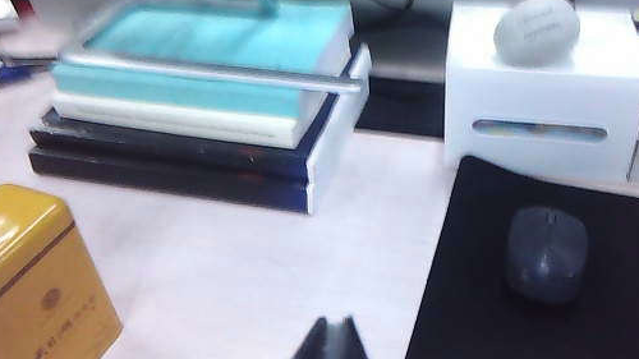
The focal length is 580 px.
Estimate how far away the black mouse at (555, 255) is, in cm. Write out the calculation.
True span ~ 5.9 cm
Edges: (508, 253), (586, 257)
Apparent span = sqrt((586 - 508)**2 + (257 - 253)**2) = 78 px
Depth = focal length * true span / apparent span = 580 * 5.9 / 78 = 43.9 cm
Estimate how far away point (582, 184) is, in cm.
55.5
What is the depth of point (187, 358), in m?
0.420
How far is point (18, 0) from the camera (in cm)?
88.7
